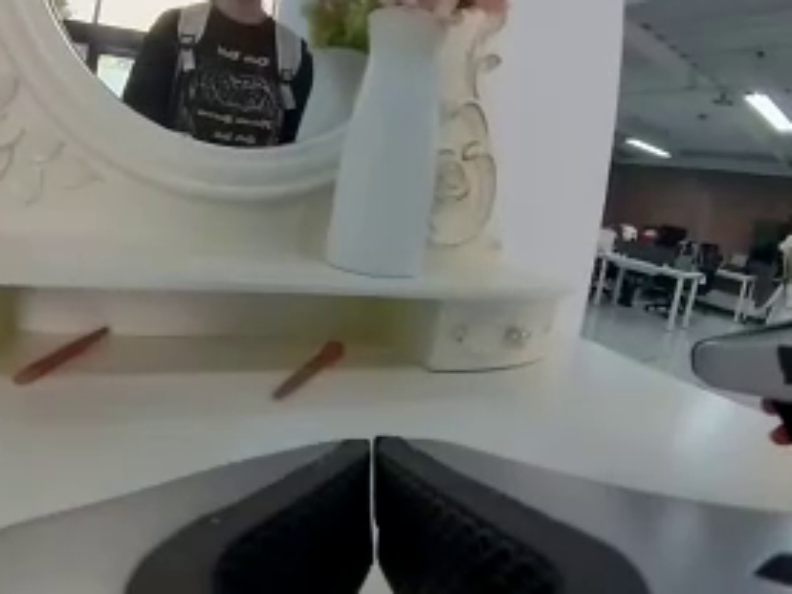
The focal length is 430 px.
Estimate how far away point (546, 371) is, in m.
0.45
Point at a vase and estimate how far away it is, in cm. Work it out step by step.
Position in the image: (385, 170)
Endpoints: (345, 135), (438, 149)
Span in the image = √((438 − 345)² + (149 − 135)²) = 94 px
True span ≈ 8.4 cm
Distance = focal length × true span ÷ span in the image = 430 × 8.4 ÷ 94 = 38.4 cm
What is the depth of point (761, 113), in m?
3.60
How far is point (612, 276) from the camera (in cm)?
517.2
